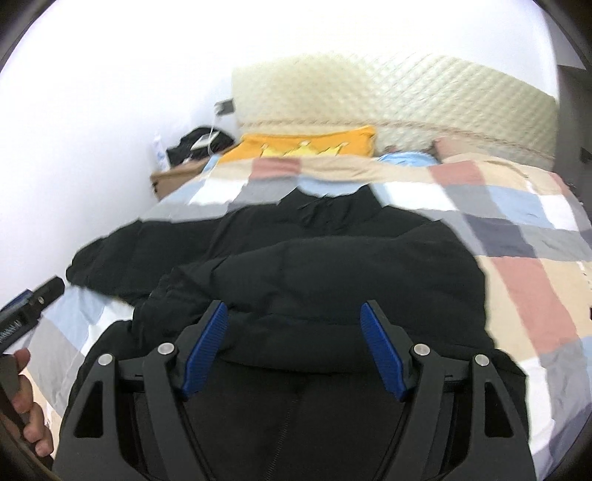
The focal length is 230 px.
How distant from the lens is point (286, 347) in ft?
0.614

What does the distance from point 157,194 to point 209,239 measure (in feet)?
3.256

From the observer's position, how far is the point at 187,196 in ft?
2.380

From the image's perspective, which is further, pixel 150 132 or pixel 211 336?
pixel 150 132

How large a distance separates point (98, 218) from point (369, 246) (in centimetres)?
120.5

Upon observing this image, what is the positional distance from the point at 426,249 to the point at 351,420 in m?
0.197

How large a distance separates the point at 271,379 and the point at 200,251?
0.278 m

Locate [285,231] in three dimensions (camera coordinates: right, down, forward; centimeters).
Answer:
(-1.6, -2.2, 41.7)

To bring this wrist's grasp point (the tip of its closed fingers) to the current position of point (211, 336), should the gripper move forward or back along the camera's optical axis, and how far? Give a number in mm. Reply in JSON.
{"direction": "back", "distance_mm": 43}

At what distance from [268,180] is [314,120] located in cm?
44.8

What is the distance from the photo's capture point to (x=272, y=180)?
0.708 meters

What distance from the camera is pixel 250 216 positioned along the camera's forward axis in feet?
1.474

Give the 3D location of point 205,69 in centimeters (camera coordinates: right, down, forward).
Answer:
(-52.8, -104.4, 99.6)

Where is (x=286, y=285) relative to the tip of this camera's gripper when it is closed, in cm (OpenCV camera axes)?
(-0.8, 0.5, 9.6)

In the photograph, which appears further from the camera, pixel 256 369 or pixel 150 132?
pixel 150 132

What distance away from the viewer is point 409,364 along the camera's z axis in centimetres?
6.2

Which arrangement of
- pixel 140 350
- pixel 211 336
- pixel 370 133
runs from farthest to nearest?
pixel 370 133
pixel 140 350
pixel 211 336

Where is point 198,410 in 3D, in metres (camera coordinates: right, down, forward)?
(-0.094, 0.165, 0.165)

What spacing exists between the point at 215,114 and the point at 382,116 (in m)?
0.977

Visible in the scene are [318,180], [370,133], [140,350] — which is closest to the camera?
[140,350]

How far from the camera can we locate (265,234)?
0.415 meters

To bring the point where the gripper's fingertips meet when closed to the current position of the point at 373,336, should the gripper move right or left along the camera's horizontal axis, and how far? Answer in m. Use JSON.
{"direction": "right", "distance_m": 0.033}

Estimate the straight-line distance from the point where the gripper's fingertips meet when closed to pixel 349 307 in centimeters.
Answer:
8.8

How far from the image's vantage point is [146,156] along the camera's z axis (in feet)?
3.390

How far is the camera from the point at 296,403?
0.176 m

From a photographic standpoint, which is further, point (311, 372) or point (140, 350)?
point (140, 350)

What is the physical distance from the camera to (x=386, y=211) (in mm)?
404
